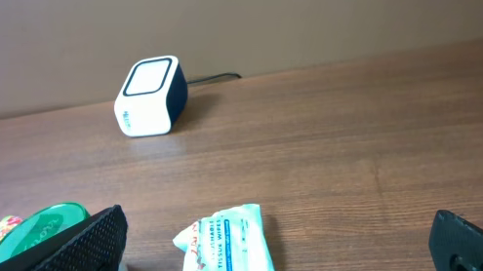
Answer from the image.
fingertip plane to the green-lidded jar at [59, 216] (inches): 4.4
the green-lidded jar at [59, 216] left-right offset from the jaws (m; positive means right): -0.170
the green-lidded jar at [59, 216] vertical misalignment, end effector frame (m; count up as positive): -0.106
